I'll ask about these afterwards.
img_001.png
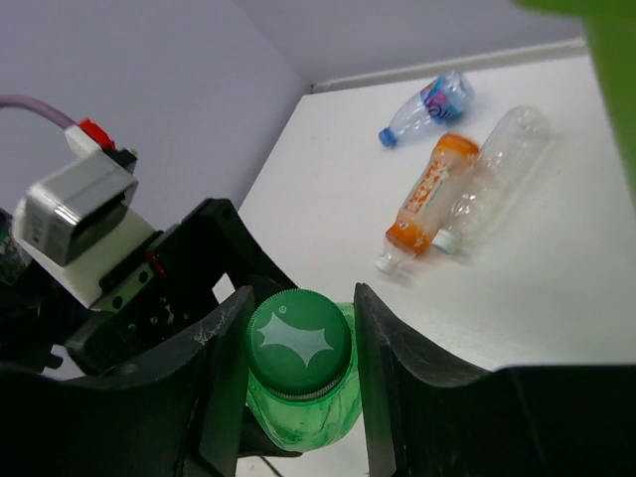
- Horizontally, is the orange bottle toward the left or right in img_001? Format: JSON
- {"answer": "right"}
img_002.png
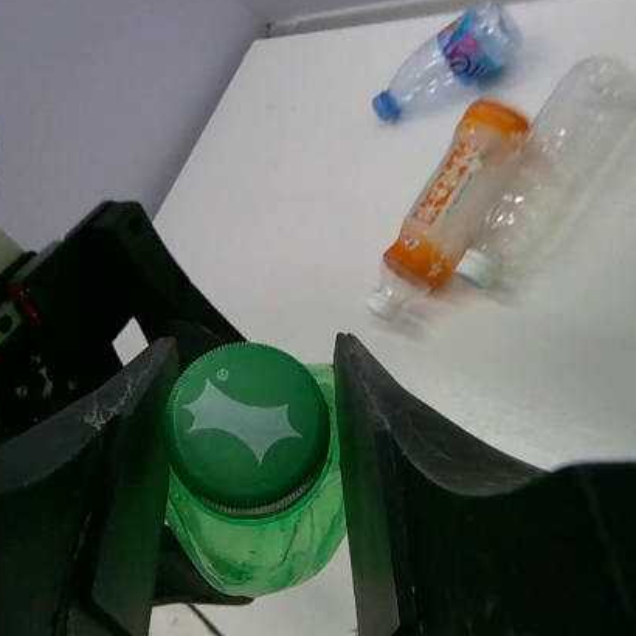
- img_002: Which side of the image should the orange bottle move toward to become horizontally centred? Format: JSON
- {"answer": "left"}
